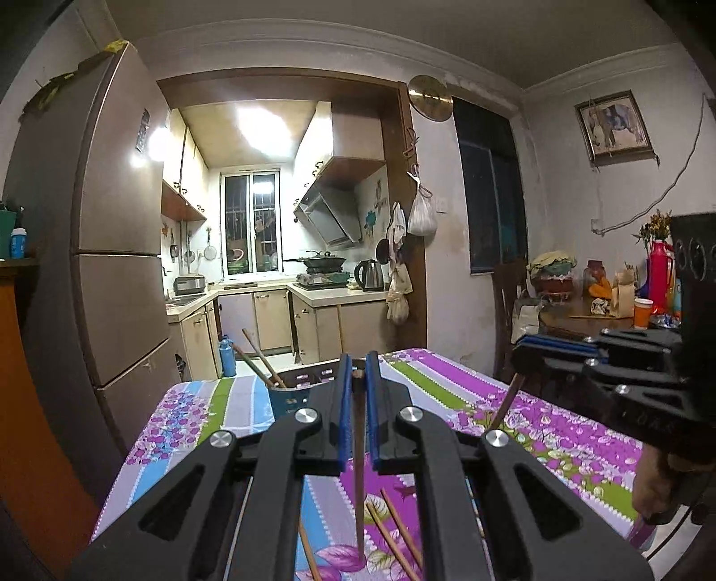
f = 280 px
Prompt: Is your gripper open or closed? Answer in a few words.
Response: Nearly closed, holding a stick.

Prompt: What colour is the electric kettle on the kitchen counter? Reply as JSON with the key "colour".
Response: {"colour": "black"}

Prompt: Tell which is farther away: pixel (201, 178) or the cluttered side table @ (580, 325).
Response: pixel (201, 178)

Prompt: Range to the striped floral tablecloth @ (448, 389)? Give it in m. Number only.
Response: 0.55

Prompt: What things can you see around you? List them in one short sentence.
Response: I can see a fridge, kitchen cabinets, a window, a kettle, a framed picture, a table with a floral cloth, some sticks and a basket.

